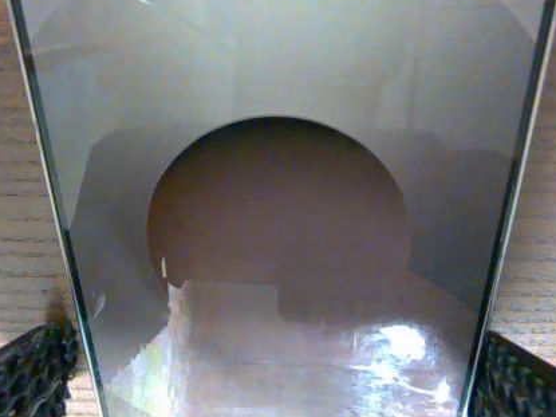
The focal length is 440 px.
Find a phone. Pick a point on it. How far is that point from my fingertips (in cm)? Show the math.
Where the fingertips would meet: pixel (273, 353), depth ≈ 9.5 cm
Phone: pixel (284, 98), depth ≈ 6.8 cm
Ahead = object depth − fingertip depth = 6.8 − 9.5 = -2.7 cm
Right of the fingertips ≈ 0.2 cm
Down from the fingertips ≈ -4.9 cm
Total distance = √(ahead² + right² + down²) = √((-2.7)² + 0.2² + (-4.9)²) = 5.6 cm
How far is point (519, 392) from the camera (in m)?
0.07
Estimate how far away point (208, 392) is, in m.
0.09
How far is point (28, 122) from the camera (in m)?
0.08
